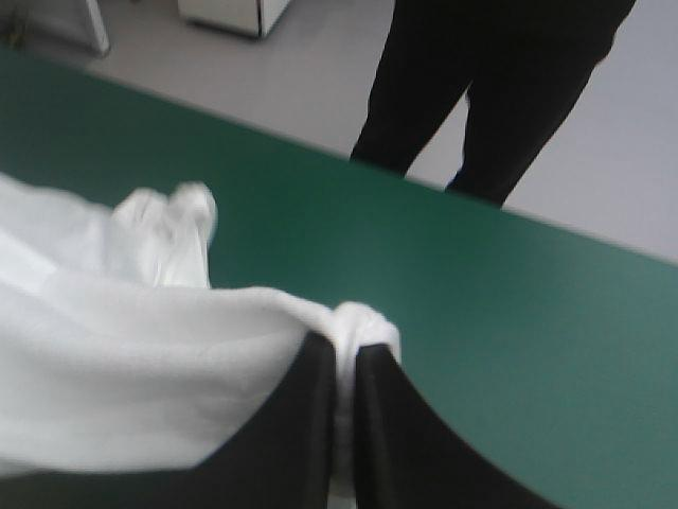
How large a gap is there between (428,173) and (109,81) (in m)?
1.181

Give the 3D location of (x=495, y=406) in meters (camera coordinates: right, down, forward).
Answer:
(0.161, 0.181, 0.541)

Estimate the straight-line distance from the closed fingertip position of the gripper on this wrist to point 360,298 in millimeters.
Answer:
493

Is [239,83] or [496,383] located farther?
[239,83]

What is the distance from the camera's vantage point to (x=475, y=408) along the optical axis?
1.768ft

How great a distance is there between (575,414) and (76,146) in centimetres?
70.9

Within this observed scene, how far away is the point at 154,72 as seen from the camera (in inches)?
83.70

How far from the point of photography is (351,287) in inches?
24.44

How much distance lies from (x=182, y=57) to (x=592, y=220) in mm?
1698

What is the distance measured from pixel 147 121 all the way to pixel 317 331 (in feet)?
2.435

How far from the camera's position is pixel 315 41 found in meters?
2.337

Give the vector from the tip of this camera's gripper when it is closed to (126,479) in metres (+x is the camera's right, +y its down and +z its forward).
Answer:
(-0.186, 0.186, 0.339)

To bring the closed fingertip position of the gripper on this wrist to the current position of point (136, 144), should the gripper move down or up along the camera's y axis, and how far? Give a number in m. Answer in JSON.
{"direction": "up", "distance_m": 0.153}

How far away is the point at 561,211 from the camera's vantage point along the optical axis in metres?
1.720

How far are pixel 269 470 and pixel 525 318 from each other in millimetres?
590

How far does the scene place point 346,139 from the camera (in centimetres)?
193.5

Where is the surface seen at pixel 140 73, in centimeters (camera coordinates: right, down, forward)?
(-79.2, -62.7, 211.5)

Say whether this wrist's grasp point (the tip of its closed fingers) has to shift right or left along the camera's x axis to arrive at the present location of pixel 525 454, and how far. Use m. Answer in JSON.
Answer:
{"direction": "right", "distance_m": 0.181}

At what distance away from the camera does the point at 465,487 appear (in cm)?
6.4

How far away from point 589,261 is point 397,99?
515 millimetres

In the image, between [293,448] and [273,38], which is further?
[273,38]

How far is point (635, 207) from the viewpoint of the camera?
5.729ft

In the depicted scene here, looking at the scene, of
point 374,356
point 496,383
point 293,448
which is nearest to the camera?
point 293,448

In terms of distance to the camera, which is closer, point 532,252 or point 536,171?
point 532,252

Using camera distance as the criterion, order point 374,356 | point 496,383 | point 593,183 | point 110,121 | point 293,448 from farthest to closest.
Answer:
1. point 593,183
2. point 110,121
3. point 496,383
4. point 374,356
5. point 293,448

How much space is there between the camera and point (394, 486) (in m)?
0.064

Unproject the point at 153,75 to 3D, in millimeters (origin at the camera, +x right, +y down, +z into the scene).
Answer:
(-740, -617, 2110)
